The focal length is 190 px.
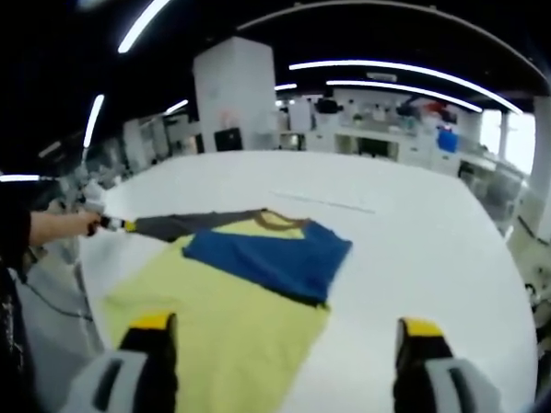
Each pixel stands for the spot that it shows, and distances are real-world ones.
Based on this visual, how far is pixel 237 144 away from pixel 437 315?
9.563ft

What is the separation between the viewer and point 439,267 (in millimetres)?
245

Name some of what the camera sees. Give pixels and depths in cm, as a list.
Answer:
- colour-block garment (256, 257): 32.6 cm
- table (413, 248): 30.1 cm

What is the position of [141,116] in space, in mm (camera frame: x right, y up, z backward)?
(-3862, 2750, -4195)

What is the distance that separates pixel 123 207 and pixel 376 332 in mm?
1008

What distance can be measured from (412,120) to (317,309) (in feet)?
21.149

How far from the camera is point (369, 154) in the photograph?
2.943 metres

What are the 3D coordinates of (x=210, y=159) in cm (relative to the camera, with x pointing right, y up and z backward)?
(-45.3, 33.7, -128.4)

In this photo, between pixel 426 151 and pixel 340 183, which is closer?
pixel 340 183

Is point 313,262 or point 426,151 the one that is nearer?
point 313,262

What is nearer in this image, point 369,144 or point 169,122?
point 369,144

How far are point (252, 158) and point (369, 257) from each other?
922 millimetres

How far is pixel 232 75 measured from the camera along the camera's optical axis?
8.099ft

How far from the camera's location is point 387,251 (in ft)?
1.007

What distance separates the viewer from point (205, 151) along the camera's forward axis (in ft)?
10.595

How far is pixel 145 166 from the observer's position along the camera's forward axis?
4.752 m

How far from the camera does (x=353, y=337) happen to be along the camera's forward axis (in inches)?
7.06

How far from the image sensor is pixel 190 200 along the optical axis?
2.094ft
